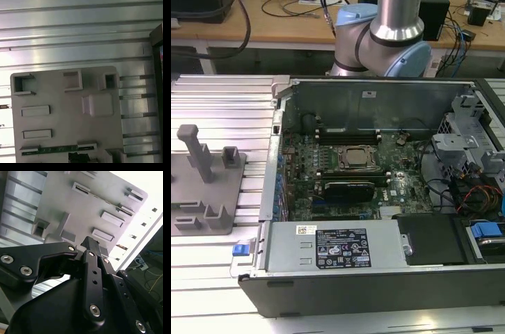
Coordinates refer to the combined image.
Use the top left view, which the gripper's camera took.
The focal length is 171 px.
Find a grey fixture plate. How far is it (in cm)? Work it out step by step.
Location: (68, 119)
Opposite edges: (13, 125), (120, 117)
Size in the image = √((120 − 13)² + (125 − 117)²) = 107 px
Real size ≈ 21.7 cm
Depth = focal length × real size ÷ size in the image = 171 × 21.7 ÷ 107 = 34.7 cm
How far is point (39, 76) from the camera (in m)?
0.345
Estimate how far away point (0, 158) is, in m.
0.345
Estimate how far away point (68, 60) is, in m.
0.355
